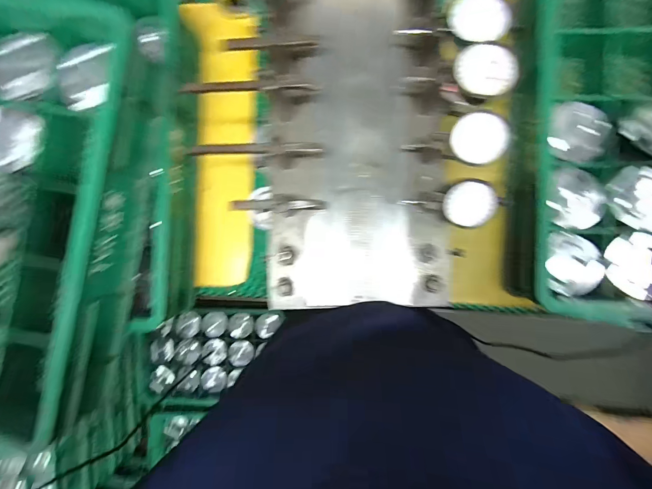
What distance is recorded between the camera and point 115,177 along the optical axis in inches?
14.47

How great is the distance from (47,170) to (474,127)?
1.677 feet

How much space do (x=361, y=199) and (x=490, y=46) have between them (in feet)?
0.64

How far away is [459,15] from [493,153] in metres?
0.14

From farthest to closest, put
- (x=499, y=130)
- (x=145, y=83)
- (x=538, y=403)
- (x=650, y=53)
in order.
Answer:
(x=650, y=53)
(x=145, y=83)
(x=499, y=130)
(x=538, y=403)

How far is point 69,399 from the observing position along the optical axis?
343mm

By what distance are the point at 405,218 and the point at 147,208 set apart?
0.36 metres

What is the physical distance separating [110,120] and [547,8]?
57.8cm

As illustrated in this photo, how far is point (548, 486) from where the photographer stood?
219mm

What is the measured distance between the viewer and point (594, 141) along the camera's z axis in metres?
0.44

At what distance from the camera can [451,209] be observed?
1.082ft

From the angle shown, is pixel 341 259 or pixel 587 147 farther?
pixel 587 147

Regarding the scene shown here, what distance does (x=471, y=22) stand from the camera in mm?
303

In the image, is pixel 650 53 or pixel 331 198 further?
pixel 650 53

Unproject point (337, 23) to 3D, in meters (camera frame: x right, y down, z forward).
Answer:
(0.015, -0.268, 0.360)

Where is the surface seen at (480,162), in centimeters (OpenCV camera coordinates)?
(16.6, -8.8, 31.9)

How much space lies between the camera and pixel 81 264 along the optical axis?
330 mm

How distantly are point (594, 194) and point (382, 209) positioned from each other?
326 mm

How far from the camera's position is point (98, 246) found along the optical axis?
1.183 ft

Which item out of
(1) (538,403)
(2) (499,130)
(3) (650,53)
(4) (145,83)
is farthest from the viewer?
(3) (650,53)

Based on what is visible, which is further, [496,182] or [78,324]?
[496,182]

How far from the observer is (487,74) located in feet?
0.95

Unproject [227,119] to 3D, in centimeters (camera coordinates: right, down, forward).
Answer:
(-16.4, -21.0, 49.9)
